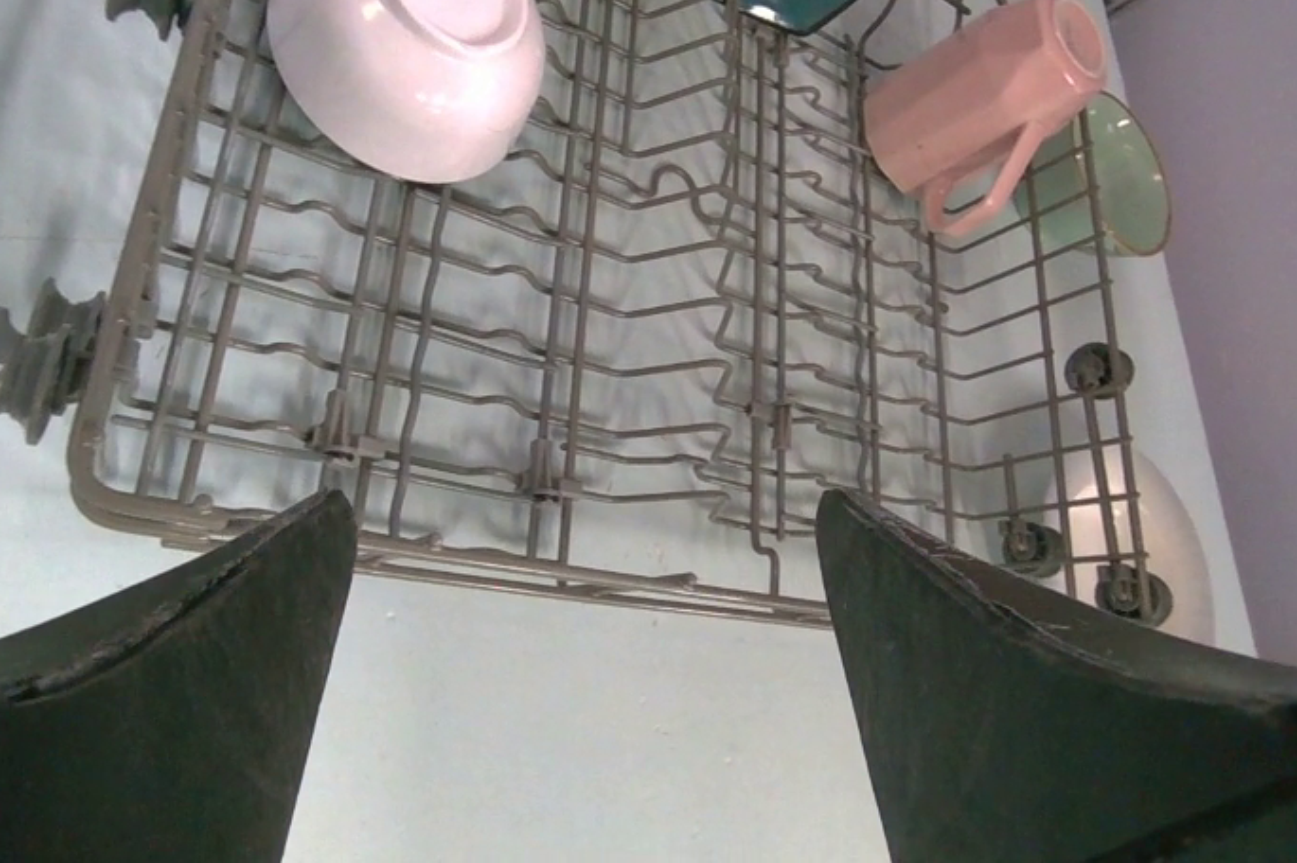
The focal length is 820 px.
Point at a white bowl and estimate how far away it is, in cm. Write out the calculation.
Position in the image: (404, 31)
Opposite edges: (279, 69), (542, 69)
Size in the image = 542 − 279 = 263 px
True size ≈ 10.0 cm
Depth = focal length × true size / size in the image = 820 × 10.0 / 263 = 31.2 cm
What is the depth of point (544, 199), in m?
0.372
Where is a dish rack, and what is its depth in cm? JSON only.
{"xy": [582, 352], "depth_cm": 36.1}
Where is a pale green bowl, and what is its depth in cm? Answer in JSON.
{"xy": [1135, 195], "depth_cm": 58.1}
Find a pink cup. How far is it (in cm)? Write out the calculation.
Position in the image: (966, 106)
Opposite edges: (943, 41), (1035, 151)
Size in the image = √((1035 − 943)² + (151 − 41)²) = 143 px
True size ≈ 8.3 cm
Depth = focal length × true size / size in the image = 820 × 8.3 / 143 = 47.6 cm
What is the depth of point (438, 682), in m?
0.303
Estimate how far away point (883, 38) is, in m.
0.545
